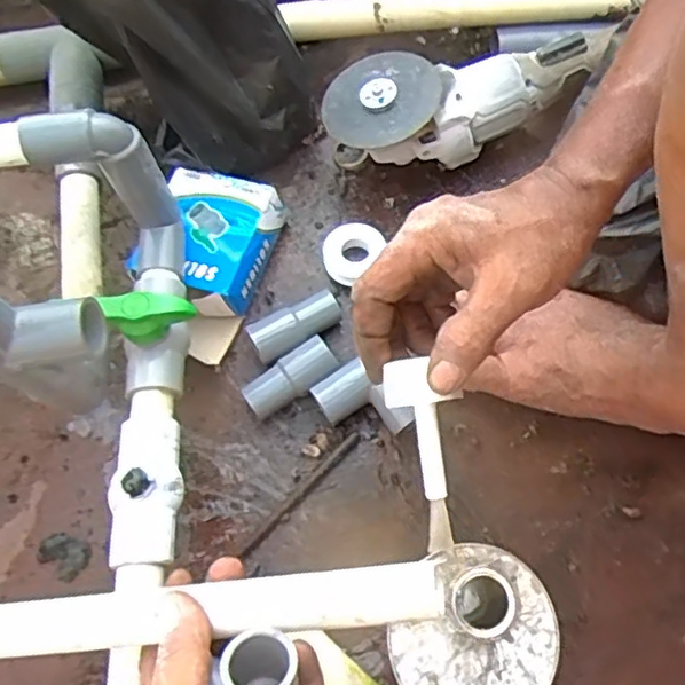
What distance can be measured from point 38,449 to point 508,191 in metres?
0.41

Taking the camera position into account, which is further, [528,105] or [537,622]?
[528,105]

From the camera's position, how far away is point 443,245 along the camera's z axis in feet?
1.17

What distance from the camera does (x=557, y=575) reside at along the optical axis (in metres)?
0.51

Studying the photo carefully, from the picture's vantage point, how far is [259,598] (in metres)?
0.37

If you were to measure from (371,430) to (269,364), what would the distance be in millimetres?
93

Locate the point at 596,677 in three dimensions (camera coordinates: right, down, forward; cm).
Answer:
(17.7, 23.0, 49.4)

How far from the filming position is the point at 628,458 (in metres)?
0.53

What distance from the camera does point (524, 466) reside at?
53.4cm

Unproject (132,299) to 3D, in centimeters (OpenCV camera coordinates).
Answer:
(-13.1, -2.8, 46.1)

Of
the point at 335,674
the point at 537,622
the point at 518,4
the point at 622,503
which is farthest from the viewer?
the point at 518,4

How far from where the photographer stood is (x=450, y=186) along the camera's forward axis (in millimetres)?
618

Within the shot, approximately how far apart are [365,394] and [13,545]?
0.27 metres

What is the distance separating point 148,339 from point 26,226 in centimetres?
23.2

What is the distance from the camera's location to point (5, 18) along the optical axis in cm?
70.8

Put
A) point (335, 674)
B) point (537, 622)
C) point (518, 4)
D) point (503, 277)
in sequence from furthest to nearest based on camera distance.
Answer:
point (518, 4), point (335, 674), point (537, 622), point (503, 277)

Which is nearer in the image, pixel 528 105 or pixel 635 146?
pixel 635 146

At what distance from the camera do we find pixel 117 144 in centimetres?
45.6

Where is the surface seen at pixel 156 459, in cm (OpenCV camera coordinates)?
(-11.3, 7.1, 46.0)

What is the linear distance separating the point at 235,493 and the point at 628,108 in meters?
0.38

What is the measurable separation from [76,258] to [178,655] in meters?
0.29

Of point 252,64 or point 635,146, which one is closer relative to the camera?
point 635,146

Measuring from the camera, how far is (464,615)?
414 mm
